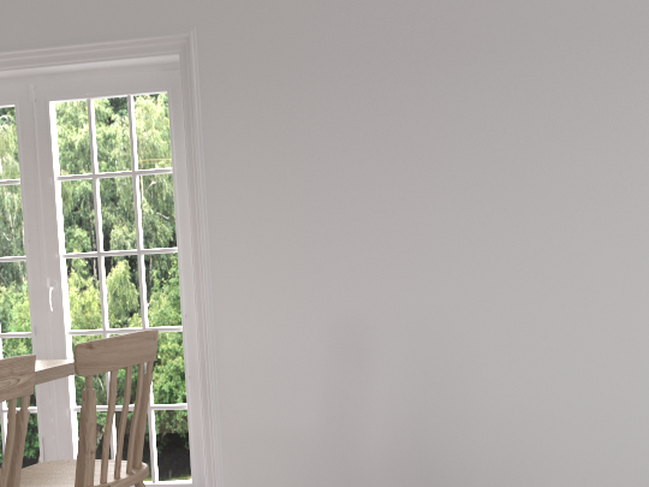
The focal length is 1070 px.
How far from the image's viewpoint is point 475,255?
4.36 metres

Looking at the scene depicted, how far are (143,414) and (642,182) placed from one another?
216 cm

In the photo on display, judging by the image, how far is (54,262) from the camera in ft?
16.4

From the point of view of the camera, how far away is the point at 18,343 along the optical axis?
16.6ft

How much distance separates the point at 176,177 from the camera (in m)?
4.86

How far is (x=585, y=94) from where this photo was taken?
427cm

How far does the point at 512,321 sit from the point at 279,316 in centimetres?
99

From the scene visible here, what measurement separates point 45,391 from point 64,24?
1.68 meters

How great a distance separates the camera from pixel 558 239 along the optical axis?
4289 mm

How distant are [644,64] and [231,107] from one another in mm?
1699

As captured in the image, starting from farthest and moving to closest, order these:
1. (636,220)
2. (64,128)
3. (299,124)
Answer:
(64,128)
(299,124)
(636,220)

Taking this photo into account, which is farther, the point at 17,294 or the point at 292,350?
the point at 17,294

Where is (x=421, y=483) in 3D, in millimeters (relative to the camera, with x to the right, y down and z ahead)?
(407, 1009, 4411)

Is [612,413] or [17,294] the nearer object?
[612,413]

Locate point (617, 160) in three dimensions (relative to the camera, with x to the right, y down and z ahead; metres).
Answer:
(1.16, -0.33, 4.23)

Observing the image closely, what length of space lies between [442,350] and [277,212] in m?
0.91

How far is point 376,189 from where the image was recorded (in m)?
4.46

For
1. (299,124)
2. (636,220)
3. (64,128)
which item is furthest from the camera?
(64,128)

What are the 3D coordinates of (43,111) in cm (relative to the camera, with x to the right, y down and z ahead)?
(-129, -61, 501)

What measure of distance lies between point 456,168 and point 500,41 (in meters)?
0.53

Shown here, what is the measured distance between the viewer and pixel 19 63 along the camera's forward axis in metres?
4.85

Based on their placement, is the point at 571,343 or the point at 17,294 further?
the point at 17,294

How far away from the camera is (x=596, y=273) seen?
425 cm
